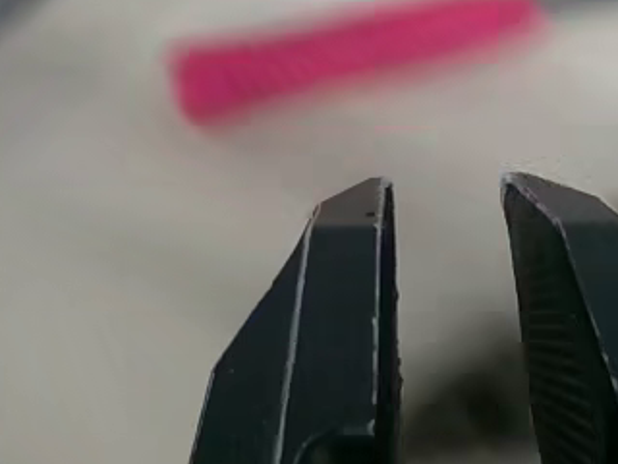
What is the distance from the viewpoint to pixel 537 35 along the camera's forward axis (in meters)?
0.201

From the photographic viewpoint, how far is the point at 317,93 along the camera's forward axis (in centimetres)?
19.7

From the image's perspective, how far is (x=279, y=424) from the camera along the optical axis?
6.1 centimetres

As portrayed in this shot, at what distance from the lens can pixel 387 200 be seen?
86 mm

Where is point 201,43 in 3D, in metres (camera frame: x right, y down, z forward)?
(-0.030, -0.052, 0.210)

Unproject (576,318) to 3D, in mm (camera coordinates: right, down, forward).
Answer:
(24, 8, 68)

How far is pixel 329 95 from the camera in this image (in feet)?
0.647

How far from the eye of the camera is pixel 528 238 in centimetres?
8.5

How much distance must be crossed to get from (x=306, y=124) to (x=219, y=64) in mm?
28

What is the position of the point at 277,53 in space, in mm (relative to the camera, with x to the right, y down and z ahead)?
(-8, -46, 194)

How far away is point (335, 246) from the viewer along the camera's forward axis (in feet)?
0.246

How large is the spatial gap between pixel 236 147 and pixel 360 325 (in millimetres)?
130

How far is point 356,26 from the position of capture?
19.2 cm

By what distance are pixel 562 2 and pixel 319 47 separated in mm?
74

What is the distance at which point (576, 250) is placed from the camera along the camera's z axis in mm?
70
